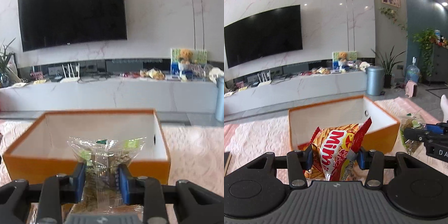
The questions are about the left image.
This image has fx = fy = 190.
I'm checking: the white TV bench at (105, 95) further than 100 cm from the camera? Yep.
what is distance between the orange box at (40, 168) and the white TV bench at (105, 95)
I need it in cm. 153 cm.
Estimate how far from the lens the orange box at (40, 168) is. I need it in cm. 28 cm.
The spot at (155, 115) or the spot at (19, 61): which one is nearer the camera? The spot at (155, 115).
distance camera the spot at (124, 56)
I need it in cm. 186 cm.
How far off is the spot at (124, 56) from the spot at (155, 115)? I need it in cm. 153 cm.
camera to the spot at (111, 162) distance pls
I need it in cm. 12 cm.
